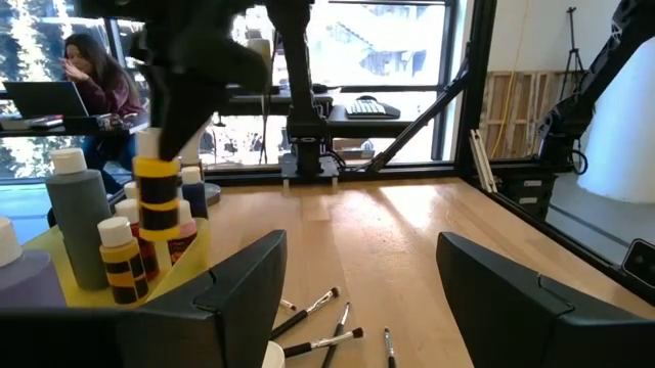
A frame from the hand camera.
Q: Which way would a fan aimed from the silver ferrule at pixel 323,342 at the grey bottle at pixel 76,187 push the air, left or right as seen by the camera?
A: left
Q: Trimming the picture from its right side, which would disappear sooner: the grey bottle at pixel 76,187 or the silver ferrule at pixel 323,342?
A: the silver ferrule
